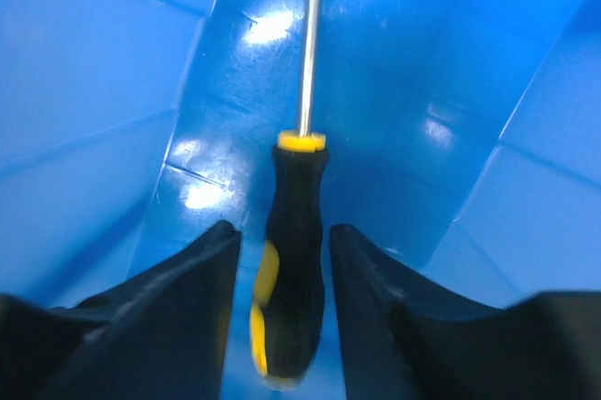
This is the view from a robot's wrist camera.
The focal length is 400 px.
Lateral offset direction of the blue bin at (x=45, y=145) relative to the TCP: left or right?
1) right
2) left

2

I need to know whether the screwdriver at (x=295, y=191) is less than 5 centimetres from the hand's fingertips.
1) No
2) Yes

2

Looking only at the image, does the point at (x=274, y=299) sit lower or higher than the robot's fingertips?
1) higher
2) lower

2

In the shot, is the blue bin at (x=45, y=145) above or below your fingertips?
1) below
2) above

2

